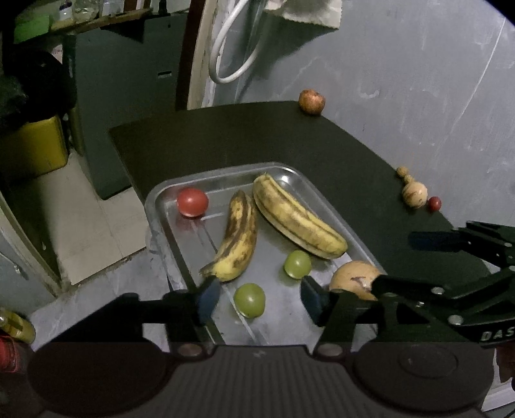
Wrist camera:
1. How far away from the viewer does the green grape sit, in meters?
From the lens, the green grape is about 0.176 m away.
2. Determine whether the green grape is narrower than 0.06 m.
yes
